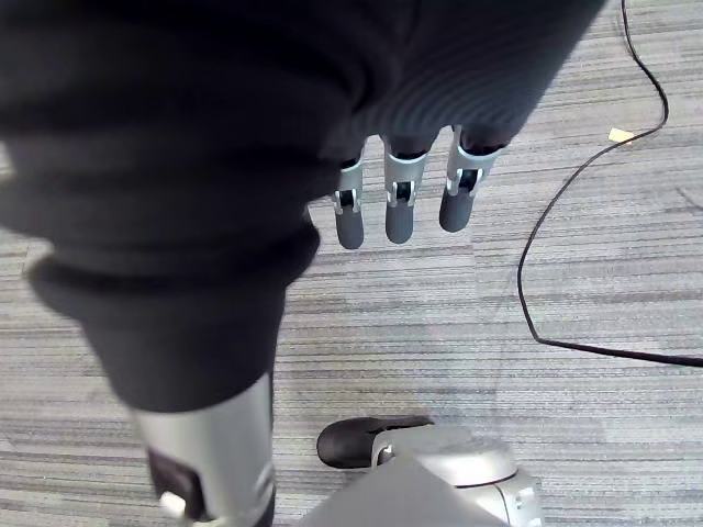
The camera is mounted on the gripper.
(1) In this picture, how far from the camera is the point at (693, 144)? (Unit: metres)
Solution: about 0.580 m
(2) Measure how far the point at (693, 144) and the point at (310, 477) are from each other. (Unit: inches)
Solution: about 33.3 in
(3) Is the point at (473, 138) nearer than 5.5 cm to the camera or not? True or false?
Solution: false
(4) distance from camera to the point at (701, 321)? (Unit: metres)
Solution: about 0.524 m
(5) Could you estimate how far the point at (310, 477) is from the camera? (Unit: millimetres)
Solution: about 549 mm
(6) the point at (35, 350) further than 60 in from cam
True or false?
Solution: false
